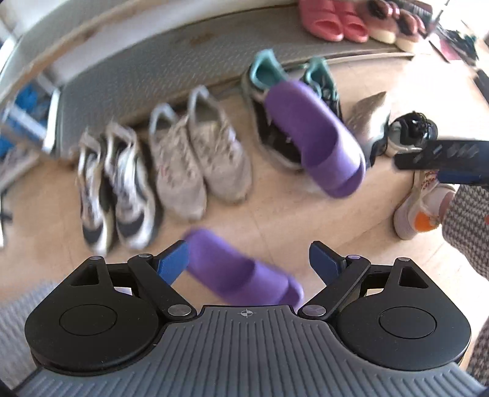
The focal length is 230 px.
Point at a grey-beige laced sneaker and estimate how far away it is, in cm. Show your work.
Pixel: (225, 163)
Edges: (196, 154), (235, 136)
Size in pixels = √((235 − 196)² + (154 − 136)²) = 43 px
Real size ≈ 8.4 cm
Distance from the camera = focal length × real size / size in pixels = 230 × 8.4 / 43 = 44.9 cm
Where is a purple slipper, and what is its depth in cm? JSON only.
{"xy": [241, 280], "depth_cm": 36.8}
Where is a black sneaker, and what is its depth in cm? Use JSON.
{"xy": [409, 130], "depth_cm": 43.0}
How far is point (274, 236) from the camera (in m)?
0.450
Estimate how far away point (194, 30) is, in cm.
53.6
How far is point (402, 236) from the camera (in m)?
0.438
